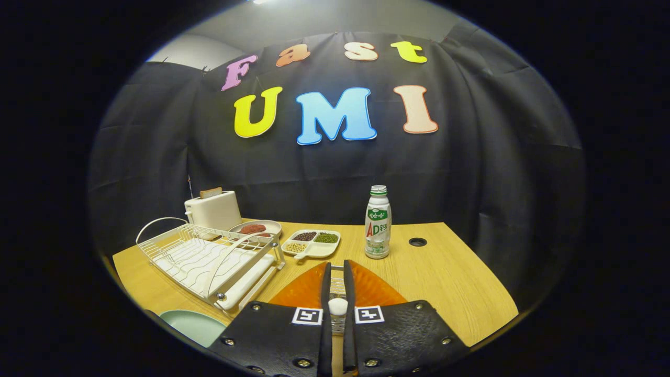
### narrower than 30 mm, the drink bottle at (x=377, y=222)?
no

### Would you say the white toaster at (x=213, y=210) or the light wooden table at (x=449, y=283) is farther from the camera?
It's the white toaster.

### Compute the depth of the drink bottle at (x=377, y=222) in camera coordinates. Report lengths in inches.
14.5 in.

